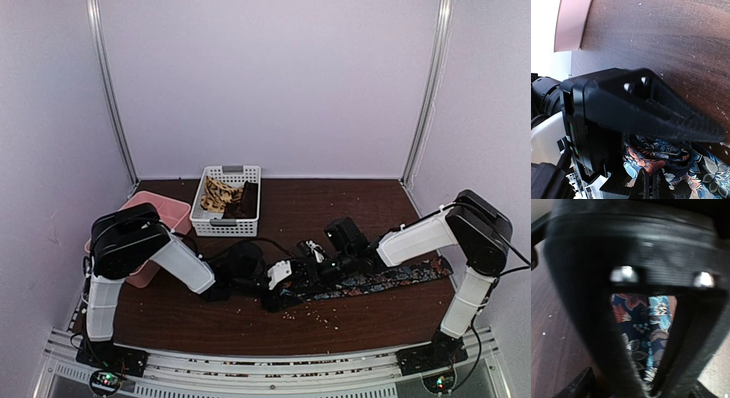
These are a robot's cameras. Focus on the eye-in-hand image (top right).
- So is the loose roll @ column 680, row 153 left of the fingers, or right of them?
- Right.
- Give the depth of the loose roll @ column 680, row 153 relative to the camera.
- 8.9 centimetres.
